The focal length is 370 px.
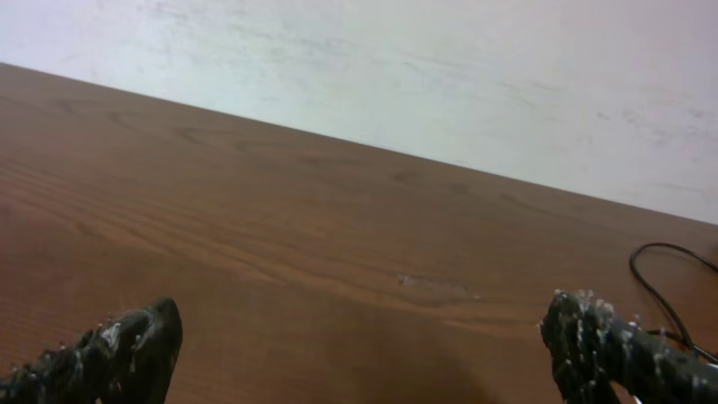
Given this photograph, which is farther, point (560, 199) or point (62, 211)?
point (560, 199)

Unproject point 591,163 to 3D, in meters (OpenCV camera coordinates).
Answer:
(0.381, -0.060, 0.583)

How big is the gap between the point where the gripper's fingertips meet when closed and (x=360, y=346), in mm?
205

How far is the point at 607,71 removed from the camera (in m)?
0.516

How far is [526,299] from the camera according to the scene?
0.361 meters

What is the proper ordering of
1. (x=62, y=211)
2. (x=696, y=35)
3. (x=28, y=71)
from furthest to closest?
(x=28, y=71) → (x=696, y=35) → (x=62, y=211)

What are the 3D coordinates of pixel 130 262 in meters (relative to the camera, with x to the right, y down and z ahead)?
(-0.196, 0.054, 0.315)

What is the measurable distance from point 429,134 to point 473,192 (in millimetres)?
124

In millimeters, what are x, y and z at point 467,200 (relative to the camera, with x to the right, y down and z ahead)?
(158, 0, 515)

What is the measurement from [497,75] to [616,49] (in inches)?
6.27

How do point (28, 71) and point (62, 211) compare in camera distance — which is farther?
point (28, 71)

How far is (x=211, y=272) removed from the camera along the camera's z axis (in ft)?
1.053

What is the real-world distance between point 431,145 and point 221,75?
0.361 m

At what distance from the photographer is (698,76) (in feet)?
1.657

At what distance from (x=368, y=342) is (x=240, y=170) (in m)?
0.291

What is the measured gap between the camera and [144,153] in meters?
0.470

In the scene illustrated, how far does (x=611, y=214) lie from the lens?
0.554m

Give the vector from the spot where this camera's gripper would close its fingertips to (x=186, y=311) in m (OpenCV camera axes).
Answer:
(-0.132, 0.052, 0.188)

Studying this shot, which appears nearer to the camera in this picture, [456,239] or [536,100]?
[456,239]

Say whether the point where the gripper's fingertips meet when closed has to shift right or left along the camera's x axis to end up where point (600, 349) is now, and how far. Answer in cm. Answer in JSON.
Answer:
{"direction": "right", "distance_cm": 5.0}

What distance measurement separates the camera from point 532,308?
35.2 centimetres

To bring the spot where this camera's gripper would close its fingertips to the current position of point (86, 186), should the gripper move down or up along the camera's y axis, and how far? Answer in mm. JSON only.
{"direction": "up", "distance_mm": 50}

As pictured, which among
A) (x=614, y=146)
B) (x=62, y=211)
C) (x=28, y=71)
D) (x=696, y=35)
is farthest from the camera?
(x=28, y=71)

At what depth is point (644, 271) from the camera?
442 millimetres

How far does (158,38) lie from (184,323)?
49.9cm

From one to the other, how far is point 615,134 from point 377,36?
39.4cm

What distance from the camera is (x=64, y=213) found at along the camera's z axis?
0.351 metres
